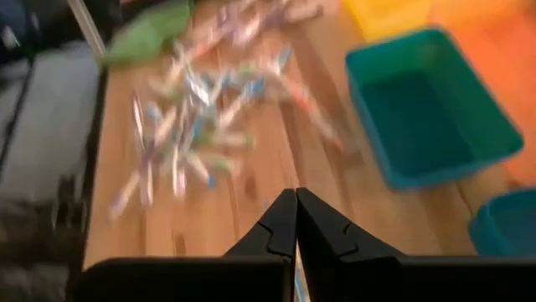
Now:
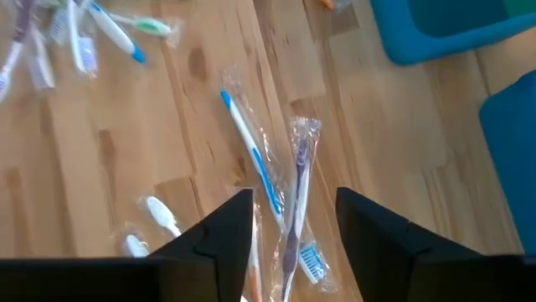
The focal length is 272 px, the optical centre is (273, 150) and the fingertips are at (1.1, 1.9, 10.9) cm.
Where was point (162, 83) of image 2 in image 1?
[224, 202]
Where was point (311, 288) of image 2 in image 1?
out of view
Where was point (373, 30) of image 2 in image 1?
[375, 167]
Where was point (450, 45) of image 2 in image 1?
[423, 183]
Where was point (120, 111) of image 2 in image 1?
[193, 221]
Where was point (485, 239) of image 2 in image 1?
out of view
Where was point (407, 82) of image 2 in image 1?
[403, 205]
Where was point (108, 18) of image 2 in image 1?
[196, 160]
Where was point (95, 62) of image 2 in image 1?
[184, 188]
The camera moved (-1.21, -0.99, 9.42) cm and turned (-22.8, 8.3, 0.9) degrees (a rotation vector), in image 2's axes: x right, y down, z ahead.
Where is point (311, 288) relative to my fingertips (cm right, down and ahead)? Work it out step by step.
Match in image 1: out of view, so can't triangulate
Depth by eye ≈ 23.0 cm
Right of the camera = (x - centre x) * depth / focal length = (311 - 273) * 23.0 / 272 = 3.2 cm
Down from the camera = (y - centre y) * depth / focal length = (288 - 150) * 23.0 / 272 = 11.7 cm
From the fingertips = (right, down, depth) - fingertips = (3.2, 11.7, 23.0) - (1.1, 1.9, 10.9) = (2.1, 9.8, 12.1) cm
Is that point where the fingertips would close? no
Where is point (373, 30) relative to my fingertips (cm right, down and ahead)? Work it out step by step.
Match in image 1: (375, 167)
Lens distortion: small
With the camera's turn undone = (375, 167) rotated by (22.8, -8.3, -0.9) degrees = (335, 55)
Parallax in x = 335 - 373 = -38 px
Pixels from centre = 335 - 273 = 62 px
Depth = (focal length * move right - pixels from centre * move ahead) / parallax = (272 * (-1.21) - 62 * 9.42) / (-38) = (-329.12 - 584.04) / (-38) = -913.16 / (-38) = 24.0 cm
Right of the camera = (x - centre x) * depth / focal length = (373 - 273) * 24.0 / 272 = 8.8 cm
Down from the camera = (y - centre y) * depth / focal length = (30 - 150) * 24.0 / 272 = -10.6 cm
From the fingertips = (right, down, depth) - fingertips = (8.8, -10.6, 24.0) - (1.1, 1.9, 10.9) = (7.7, -12.5, 13.1) cm
Is that point where the fingertips would close? no
